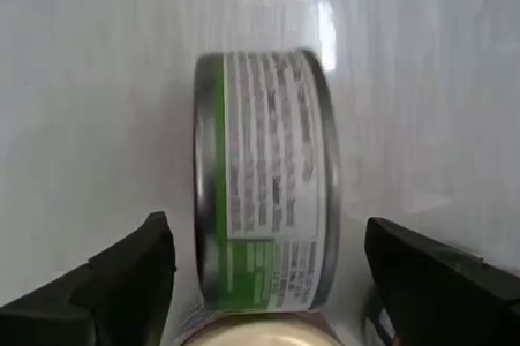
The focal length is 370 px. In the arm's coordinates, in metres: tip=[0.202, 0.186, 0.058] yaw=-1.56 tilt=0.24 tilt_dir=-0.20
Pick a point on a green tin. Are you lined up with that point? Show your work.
Green tin: pixel (268, 178)
Spot straight below the gripper: (275, 229)
Offset right in the picture ≈ -0.007 m
Offset up in the picture ≈ 0.020 m
Picture right, in the arm's axes = (cos(yaw), sin(yaw)) = (cos(-1.56), sin(-1.56)) = (0.011, -1.000)
Picture up, in the arm's axes = (-sin(yaw), cos(yaw)) = (1.000, 0.011)
Move = offset right × picture right + offset up × picture up = -0.007 × (0.011, -1.000) + 0.020 × (1.000, 0.011) = (0.020, 0.007) m
Goal = tip + move = (0.202, 0.186) + (0.020, 0.007) = (0.222, 0.193) m
Length of the move = √(0.020² + 0.007²) = 0.021 m
Lined up (within 0.02 m)? 0.021 ≥ 0.02, so no
